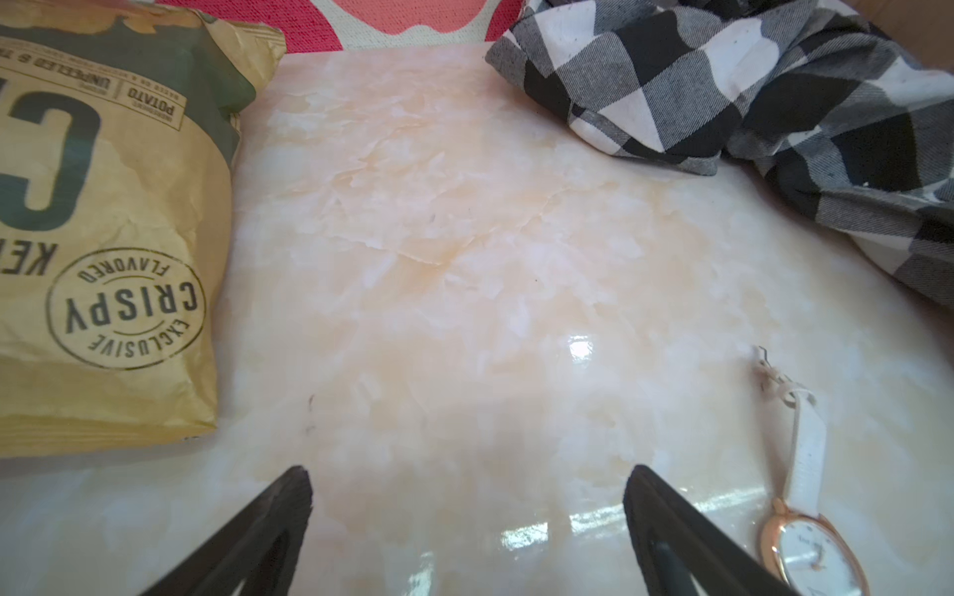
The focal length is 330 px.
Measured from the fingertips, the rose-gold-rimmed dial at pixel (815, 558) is 13.2 centimetres away.
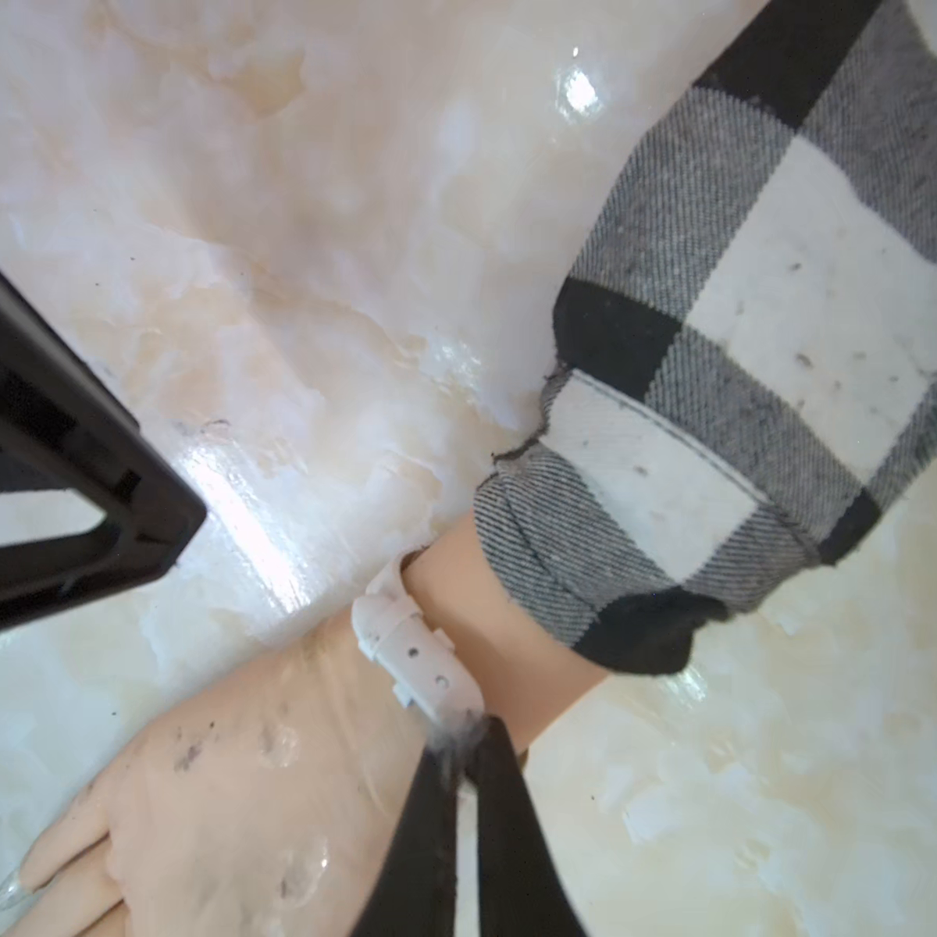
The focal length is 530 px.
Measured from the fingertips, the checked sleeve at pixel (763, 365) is 8.4 centimetres away.
